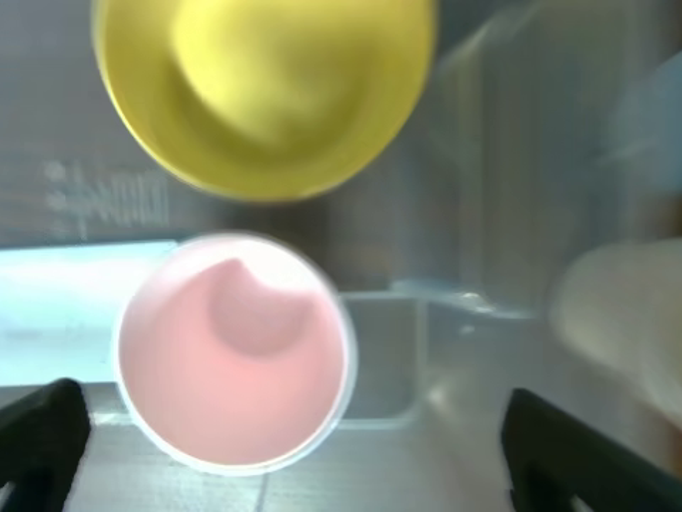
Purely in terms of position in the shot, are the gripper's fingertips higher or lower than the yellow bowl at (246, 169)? In the shot, the gripper's fingertips appear lower than the yellow bowl at (246, 169).
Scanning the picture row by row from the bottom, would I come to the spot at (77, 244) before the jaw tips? No.
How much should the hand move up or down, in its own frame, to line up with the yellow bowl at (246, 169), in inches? Jog 0.9 inches up.
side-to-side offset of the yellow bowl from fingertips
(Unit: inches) Just about 0.7 inches to the left.
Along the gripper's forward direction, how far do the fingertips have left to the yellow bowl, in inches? About 4.8 inches.
